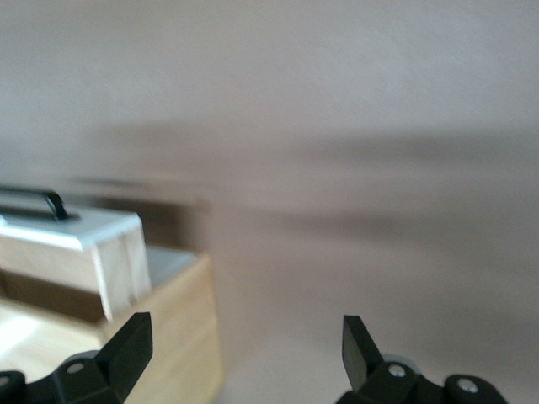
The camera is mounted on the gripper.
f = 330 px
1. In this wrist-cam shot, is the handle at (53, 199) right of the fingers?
No.
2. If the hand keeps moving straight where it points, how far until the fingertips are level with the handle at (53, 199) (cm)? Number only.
21.4
